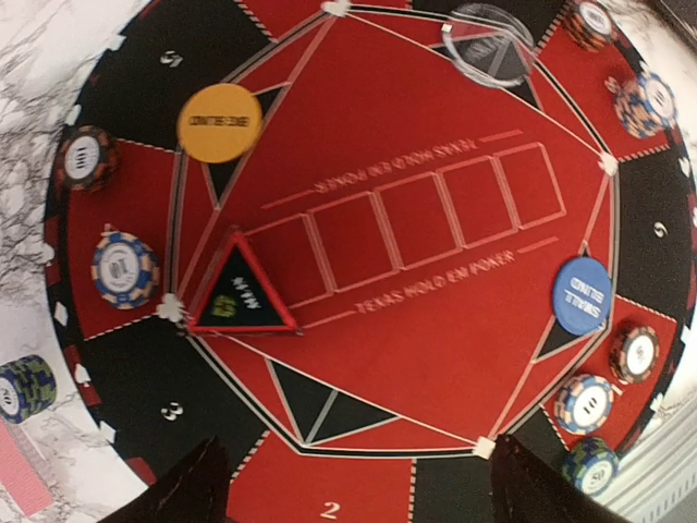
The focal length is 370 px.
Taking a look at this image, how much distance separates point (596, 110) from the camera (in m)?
0.200

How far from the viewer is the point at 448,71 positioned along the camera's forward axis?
0.195 m

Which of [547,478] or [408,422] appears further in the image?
[408,422]

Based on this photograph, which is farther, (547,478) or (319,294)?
(319,294)

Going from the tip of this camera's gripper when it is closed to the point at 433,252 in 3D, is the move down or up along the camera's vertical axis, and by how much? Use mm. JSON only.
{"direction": "up", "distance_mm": 62}

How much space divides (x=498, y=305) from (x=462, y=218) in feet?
0.177

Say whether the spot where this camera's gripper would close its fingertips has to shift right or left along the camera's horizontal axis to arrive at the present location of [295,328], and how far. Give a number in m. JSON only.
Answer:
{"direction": "left", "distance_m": 0.032}

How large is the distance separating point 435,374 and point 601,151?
0.183m

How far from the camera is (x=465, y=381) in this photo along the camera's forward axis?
0.200 metres

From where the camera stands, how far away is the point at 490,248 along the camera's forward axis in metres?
0.198

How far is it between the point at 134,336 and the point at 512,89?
276 mm

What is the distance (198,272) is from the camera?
0.630 ft

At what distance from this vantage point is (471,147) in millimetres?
197

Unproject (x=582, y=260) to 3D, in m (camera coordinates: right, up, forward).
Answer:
(0.140, 0.005, 0.198)

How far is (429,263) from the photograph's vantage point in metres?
0.197

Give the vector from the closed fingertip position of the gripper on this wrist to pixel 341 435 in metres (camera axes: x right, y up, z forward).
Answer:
(-0.009, -0.043, 0.105)

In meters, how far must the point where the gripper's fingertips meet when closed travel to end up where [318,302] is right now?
0.110

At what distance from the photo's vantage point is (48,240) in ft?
0.613

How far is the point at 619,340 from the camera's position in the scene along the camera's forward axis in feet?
0.650

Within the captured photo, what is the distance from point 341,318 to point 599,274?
0.538 ft

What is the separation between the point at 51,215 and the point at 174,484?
0.220 meters

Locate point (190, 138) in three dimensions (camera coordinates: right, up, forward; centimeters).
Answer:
(-9.4, 7.4, 18.6)

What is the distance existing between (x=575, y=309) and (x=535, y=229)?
0.186ft

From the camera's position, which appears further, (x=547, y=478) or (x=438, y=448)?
(x=438, y=448)

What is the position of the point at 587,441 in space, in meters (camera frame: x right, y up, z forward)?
(0.161, -0.120, 0.202)
